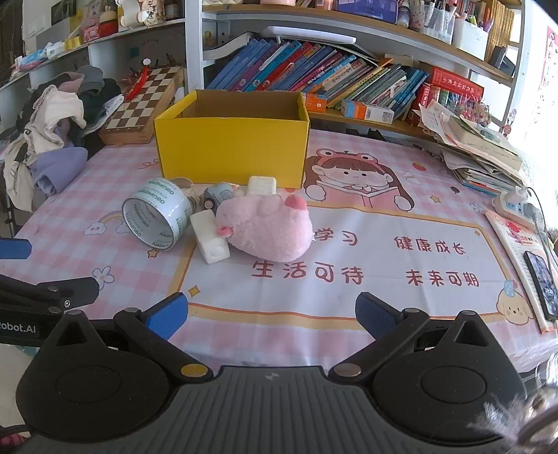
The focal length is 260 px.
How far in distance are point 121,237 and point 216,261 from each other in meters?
0.150

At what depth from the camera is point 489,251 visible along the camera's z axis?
33.9 cm

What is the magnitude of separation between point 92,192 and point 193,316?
1.112ft

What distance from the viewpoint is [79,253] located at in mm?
297

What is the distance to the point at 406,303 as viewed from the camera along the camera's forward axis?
0.270 m

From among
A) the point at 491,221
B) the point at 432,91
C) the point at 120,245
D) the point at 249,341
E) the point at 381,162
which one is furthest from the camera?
the point at 432,91

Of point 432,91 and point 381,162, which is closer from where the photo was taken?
point 381,162

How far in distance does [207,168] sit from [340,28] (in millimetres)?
663

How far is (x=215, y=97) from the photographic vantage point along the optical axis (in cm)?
51.0

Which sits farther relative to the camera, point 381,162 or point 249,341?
point 381,162

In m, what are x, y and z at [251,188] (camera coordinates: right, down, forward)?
(-0.028, -0.064, 0.376)

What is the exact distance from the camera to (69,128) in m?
0.457

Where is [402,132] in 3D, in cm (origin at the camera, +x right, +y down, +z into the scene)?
(37.0, -28.2, 62.6)

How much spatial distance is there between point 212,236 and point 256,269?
0.064 metres

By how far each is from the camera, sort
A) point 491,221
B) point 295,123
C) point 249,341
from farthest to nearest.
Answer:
point 491,221 > point 295,123 > point 249,341

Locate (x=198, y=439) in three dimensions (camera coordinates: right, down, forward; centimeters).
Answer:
(-1.3, 3.8, 3.5)

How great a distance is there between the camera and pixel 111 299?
0.252 meters

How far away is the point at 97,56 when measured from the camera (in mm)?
582

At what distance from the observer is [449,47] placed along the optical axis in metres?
0.424

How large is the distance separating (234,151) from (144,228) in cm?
17.5

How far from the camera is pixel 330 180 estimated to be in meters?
0.453

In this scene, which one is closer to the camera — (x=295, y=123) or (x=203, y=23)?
(x=295, y=123)

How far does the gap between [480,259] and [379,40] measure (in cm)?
72.9
